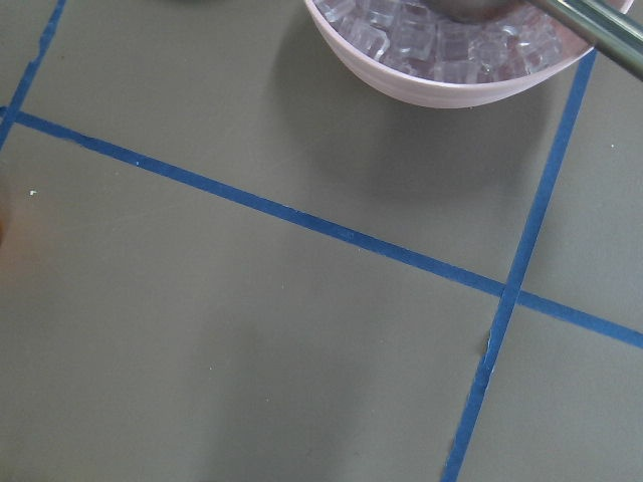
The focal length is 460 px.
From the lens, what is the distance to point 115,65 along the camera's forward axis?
1.189 ft

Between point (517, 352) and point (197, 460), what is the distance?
0.760 ft

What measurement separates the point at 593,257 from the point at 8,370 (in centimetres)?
42.4

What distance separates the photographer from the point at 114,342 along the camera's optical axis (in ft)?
1.096

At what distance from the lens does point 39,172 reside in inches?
13.96

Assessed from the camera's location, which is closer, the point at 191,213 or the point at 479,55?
the point at 479,55

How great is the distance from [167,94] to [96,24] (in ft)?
0.281

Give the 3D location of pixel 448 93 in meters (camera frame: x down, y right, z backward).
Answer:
(-0.081, 0.070, -0.257)

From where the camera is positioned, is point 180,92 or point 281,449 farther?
point 180,92

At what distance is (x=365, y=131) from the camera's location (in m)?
0.343

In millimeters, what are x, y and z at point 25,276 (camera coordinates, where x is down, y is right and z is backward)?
(28, -221, -345)

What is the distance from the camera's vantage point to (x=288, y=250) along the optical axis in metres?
0.335

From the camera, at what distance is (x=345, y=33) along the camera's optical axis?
1.003 ft

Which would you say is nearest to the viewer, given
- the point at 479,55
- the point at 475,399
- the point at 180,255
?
the point at 479,55

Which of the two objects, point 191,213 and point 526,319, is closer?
point 526,319

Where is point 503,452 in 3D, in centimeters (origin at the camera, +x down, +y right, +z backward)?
(14.2, 12.0, -30.8)

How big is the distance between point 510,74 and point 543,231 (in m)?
0.110

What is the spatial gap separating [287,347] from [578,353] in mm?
197

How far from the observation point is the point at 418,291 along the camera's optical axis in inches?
12.80

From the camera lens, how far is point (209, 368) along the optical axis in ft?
1.074

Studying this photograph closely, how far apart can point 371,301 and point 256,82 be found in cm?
18.5

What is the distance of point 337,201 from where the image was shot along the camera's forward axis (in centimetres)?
33.7

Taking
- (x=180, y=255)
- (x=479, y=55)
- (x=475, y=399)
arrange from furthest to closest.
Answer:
(x=180, y=255)
(x=475, y=399)
(x=479, y=55)
